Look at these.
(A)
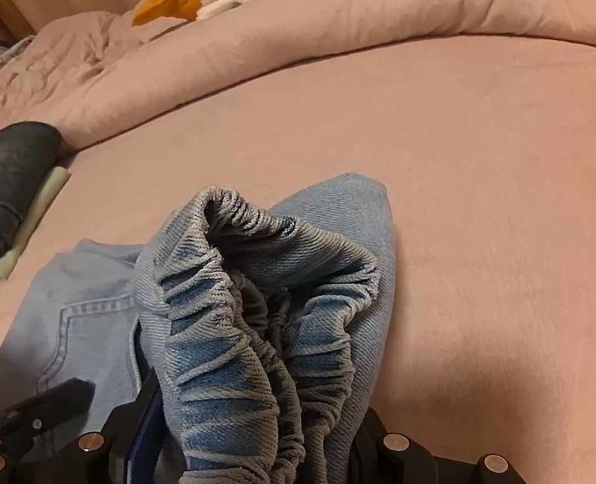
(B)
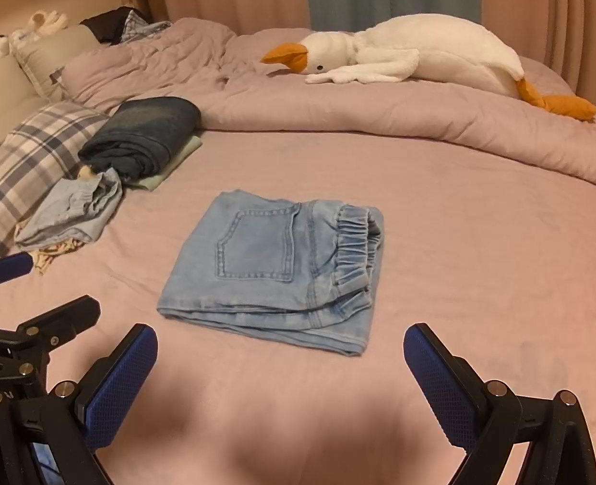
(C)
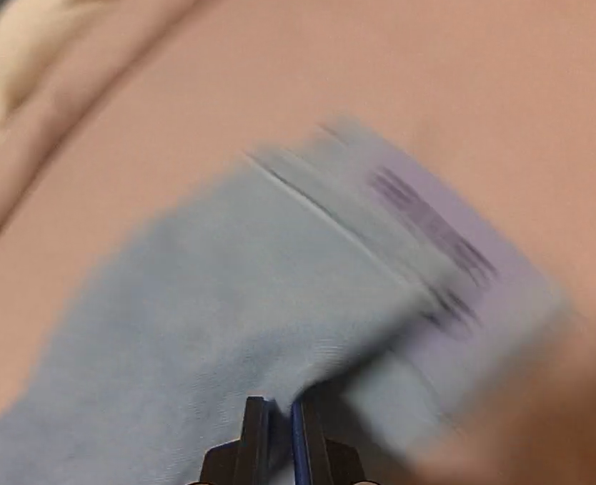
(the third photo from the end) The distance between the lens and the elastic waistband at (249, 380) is 73mm.
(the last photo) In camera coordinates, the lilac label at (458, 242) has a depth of 111mm.
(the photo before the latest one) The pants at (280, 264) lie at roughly 301mm from the camera.
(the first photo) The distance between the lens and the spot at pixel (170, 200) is 247mm.
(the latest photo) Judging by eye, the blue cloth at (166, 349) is 144mm from the camera.
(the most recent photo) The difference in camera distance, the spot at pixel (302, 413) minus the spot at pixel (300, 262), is -33mm.
